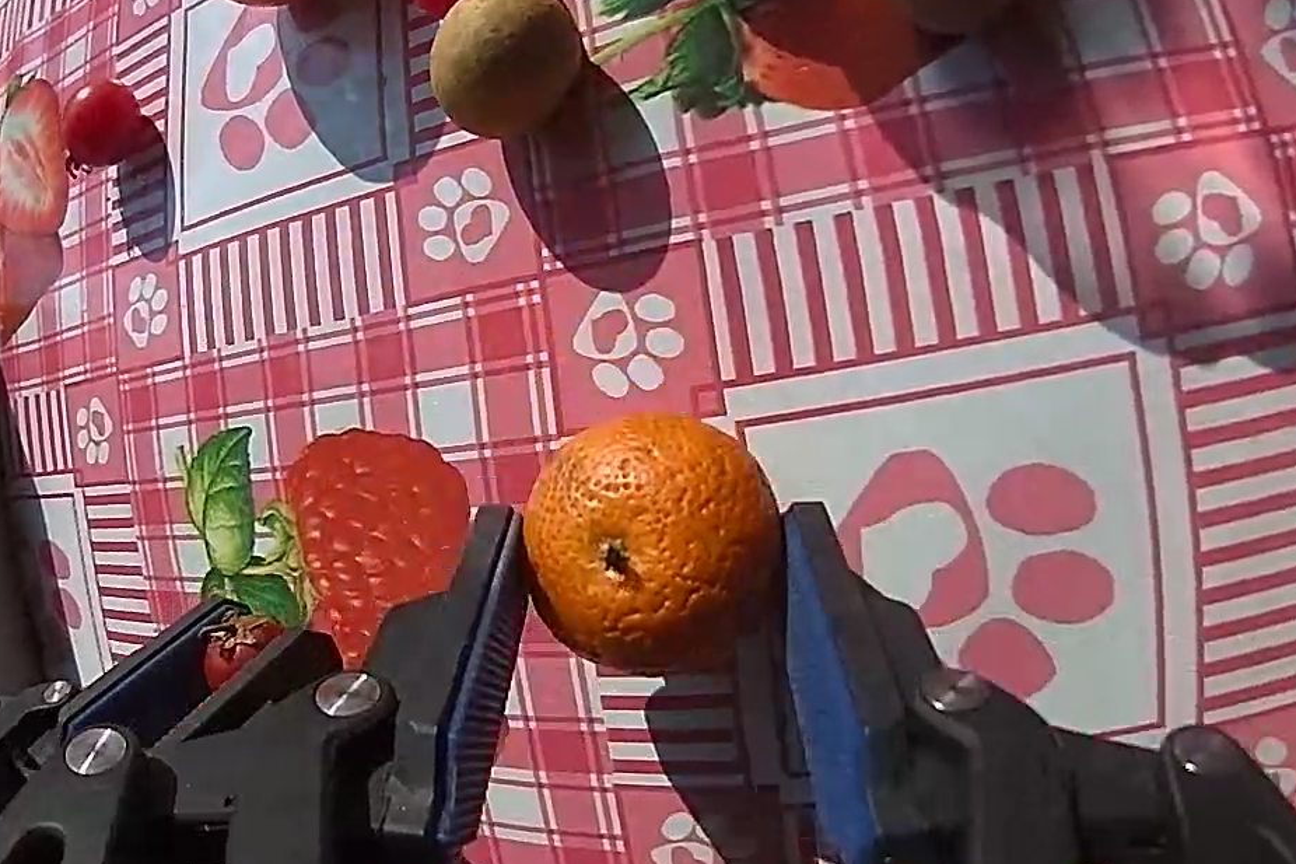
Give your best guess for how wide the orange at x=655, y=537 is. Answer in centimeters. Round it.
3 centimeters
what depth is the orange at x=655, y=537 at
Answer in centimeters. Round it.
11 centimeters
